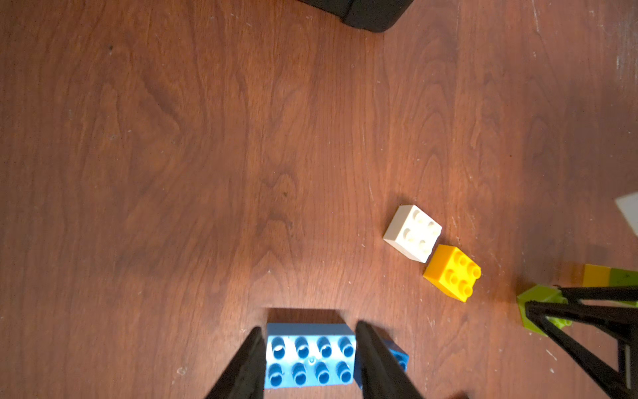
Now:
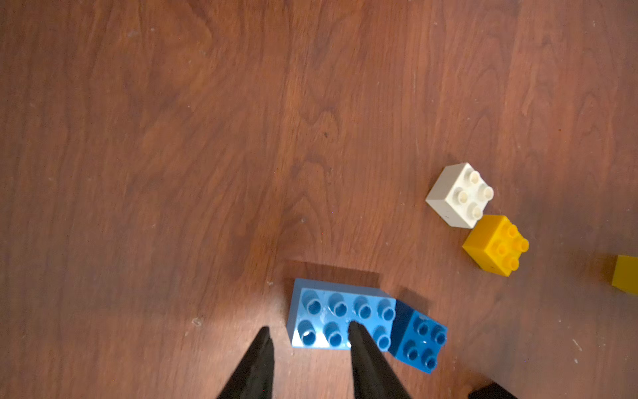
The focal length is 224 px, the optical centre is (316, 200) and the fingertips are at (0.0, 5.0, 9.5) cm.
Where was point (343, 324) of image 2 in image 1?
[308, 364]
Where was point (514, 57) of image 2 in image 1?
[457, 98]
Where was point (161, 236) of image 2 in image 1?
[147, 301]
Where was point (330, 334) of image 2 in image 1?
[296, 374]
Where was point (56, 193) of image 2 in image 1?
[58, 275]
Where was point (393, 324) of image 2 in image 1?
[355, 358]
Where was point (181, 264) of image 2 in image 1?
[165, 323]
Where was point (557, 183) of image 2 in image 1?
[513, 205]
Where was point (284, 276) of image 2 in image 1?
[256, 322]
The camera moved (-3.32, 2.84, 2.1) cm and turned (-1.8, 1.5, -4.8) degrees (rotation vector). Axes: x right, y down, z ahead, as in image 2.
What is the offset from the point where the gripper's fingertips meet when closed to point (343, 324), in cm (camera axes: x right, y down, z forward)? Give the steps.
In image 1: (308, 364)
Lens distortion: small
Without the rotation = (308, 364) rotated by (1.8, -1.5, 4.8) degrees = (289, 352)
Parallax in x = 289 − 343 = -54 px
Pixels from centre = 289 − 316 = -27 px
Depth = (focal length × move right − pixels from centre × move ahead) ÷ parallax = (224 × (-3.32) − (-27) × 2.1) ÷ (-54) = (-743.68 − (-56.7)) ÷ (-54) = -686.98 ÷ (-54) = 12.7 cm
Right of the camera ≈ 1.6 cm
Down from the camera ≈ 6.6 cm
From the fingertips = (right, down, depth) − fingertips = (1.6, 6.6, 12.7) − (0.0, 5.0, 9.5) = (1.6, 1.6, 3.2) cm
Between the fingers? no
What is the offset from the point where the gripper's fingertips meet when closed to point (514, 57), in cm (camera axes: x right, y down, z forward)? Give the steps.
In image 1: (457, 98)
Lens distortion: small
Without the rotation = (457, 98) rotated by (1.8, -1.5, 4.8) degrees = (459, 103)
Parallax in x = 459 − 514 = -55 px
Pixels from centre = 459 − 316 = 143 px
Depth = (focal length × move right − pixels from centre × move ahead) ÷ parallax = (224 × (-3.32) − 143 × 2.1) ÷ (-55) = (-743.68 − 300.3) ÷ (-55) = -1043.98 ÷ (-55) = 19.0 cm
Right of the camera ≈ 17.0 cm
Down from the camera ≈ -11.5 cm
From the fingertips = (right, down, depth) − fingertips = (17.0, -11.5, 19.0) − (0.0, 5.0, 9.5) = (17.0, -16.5, 9.5) cm
Between the fingers? no
